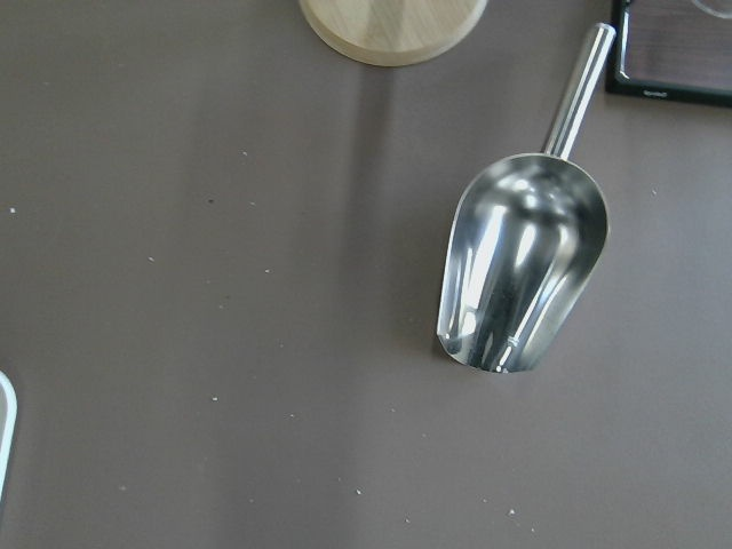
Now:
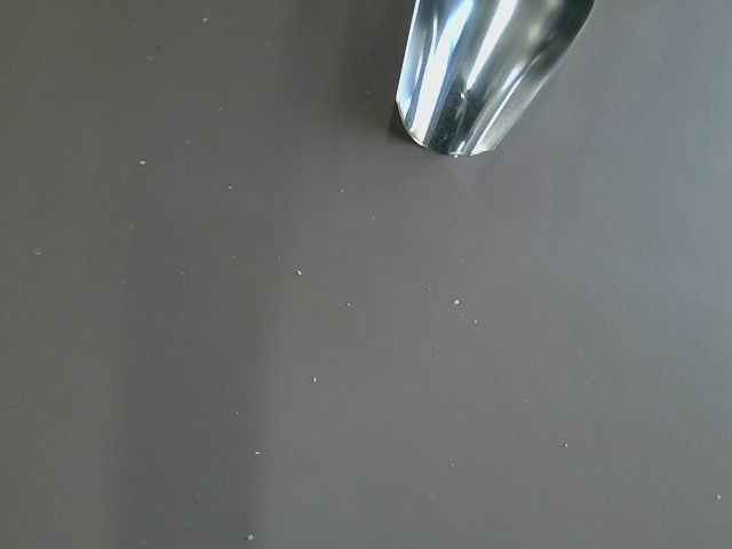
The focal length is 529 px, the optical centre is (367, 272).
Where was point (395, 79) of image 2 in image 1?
[434, 308]
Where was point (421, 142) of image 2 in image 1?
[463, 361]
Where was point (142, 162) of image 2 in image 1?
[214, 399]
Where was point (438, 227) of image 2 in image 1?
[487, 439]
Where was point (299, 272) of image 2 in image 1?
[358, 492]
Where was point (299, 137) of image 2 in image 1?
[353, 365]
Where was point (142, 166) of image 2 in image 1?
[214, 402]
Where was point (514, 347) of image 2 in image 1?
out of view
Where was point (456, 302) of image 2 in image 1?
[512, 512]
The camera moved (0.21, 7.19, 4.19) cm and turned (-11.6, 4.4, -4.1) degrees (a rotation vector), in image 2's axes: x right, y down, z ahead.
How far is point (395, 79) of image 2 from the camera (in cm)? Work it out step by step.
Match in image 1: (434, 308)
Lens distortion: small
Without the rotation = (434, 308) rotated by (11.6, -4.4, 4.1) degrees = (394, 204)
Parallax in y = 204 - 79 = 125 px
Pixels from centre = 204 - 272 = -68 px
Depth = (focal length * move down - pixels from centre * move ahead) / parallax = (529 * 7.19 - (-68) * 4.19) / 125 = (3803.51 - (-284.92)) / 125 = 4088.43 / 125 = 32.7 cm
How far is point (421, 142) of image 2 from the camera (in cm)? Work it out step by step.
Match in image 1: (463, 361)
Lens distortion: small
Without the rotation = (463, 361) rotated by (11.6, -4.4, 4.1) degrees = (418, 258)
Parallax in y = 258 - 142 = 116 px
Pixels from centre = 258 - 272 = -14 px
Depth = (focal length * move down - pixels from centre * move ahead) / parallax = (529 * 7.19 - (-14) * 4.19) / 116 = (3803.51 - (-58.66)) / 116 = 3862.17 / 116 = 33.3 cm
